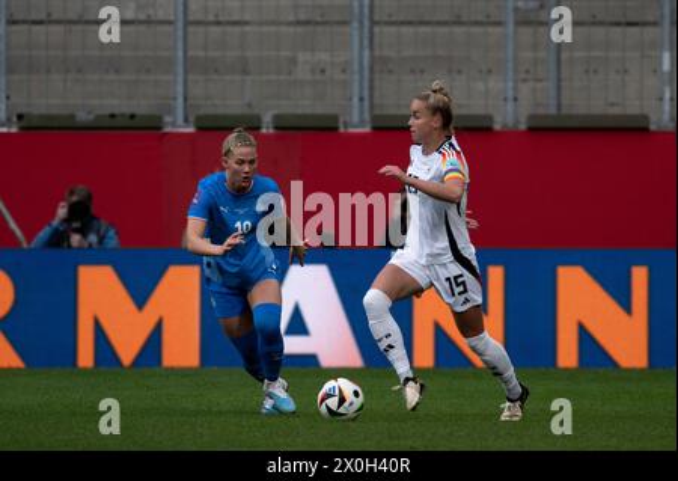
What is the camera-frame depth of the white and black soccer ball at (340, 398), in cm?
1011.7
